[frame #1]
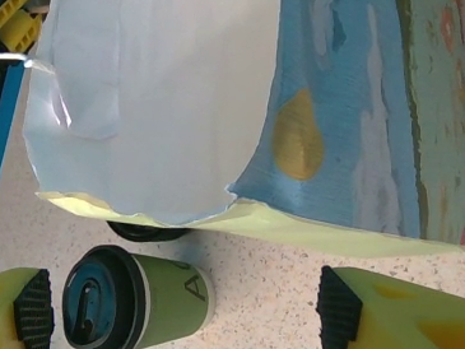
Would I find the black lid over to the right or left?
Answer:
Left.
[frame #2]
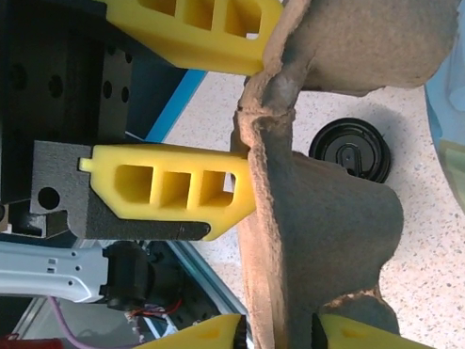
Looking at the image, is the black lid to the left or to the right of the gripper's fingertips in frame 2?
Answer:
Right.
